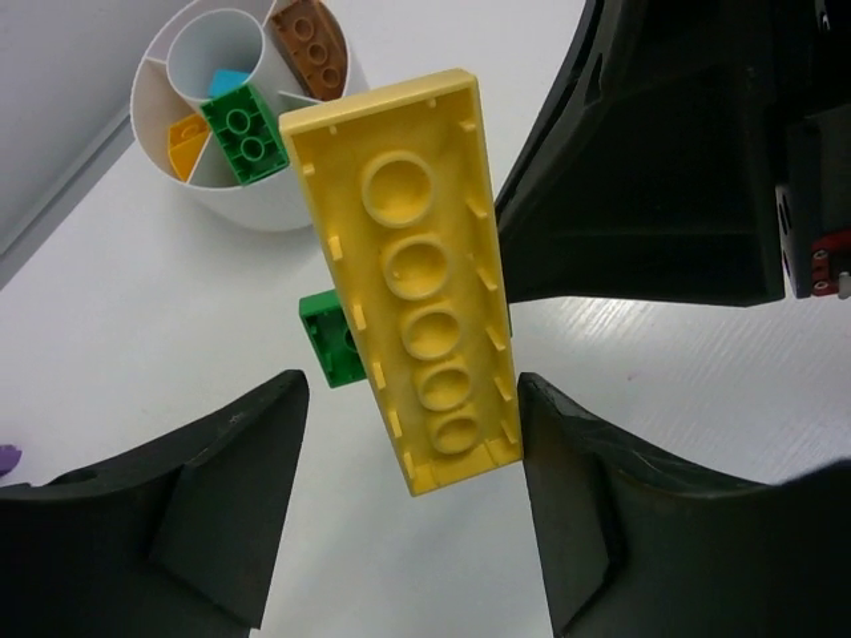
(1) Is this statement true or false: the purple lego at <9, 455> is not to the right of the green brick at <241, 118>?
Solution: true
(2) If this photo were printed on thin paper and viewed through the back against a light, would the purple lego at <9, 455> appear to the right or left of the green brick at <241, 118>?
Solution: right
